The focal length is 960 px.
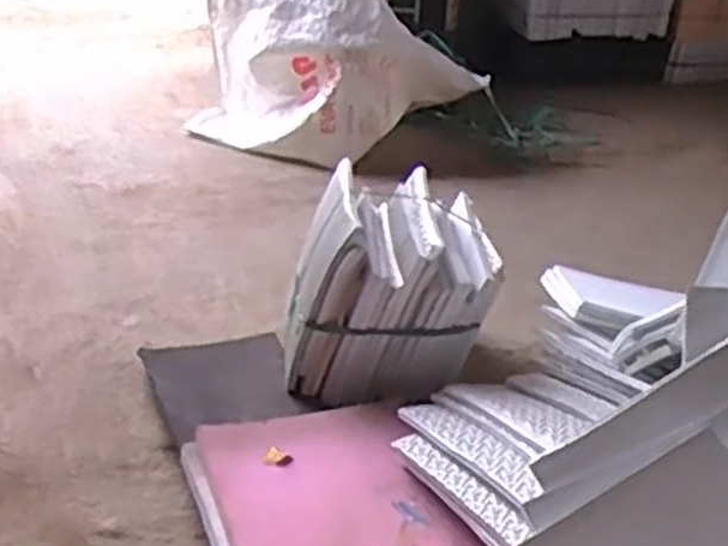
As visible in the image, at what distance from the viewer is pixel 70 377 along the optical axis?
1.342 m

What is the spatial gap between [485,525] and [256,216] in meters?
1.021

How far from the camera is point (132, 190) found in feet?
6.479

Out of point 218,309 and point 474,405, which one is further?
point 218,309

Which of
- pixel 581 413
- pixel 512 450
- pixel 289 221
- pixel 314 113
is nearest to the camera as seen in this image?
pixel 512 450

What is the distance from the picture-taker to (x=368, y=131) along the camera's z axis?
2230mm

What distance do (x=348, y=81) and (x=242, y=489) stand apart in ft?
4.083

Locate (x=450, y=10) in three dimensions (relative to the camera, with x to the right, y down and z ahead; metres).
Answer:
(0.248, -0.750, 2.731)

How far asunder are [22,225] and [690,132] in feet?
5.303

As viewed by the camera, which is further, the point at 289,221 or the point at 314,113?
the point at 314,113

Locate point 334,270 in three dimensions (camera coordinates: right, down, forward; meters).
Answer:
(-0.038, -0.003, 1.244)

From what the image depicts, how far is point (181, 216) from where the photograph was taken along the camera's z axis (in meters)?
1.870

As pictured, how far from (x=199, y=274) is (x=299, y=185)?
1.291ft

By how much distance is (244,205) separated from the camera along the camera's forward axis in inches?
75.51

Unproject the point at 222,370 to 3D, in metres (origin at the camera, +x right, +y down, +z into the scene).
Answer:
(-0.196, 0.135, 1.334)

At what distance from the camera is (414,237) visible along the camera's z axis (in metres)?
1.291

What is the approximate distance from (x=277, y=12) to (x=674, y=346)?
4.547 feet

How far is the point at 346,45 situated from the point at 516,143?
511mm

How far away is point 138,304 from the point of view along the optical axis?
153.5 cm

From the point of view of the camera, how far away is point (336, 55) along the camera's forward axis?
2.102 meters

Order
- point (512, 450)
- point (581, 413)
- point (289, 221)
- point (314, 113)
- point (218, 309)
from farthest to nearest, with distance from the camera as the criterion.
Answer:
point (314, 113) → point (289, 221) → point (218, 309) → point (581, 413) → point (512, 450)

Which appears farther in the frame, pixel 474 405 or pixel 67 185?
pixel 67 185

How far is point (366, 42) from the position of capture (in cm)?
210.0
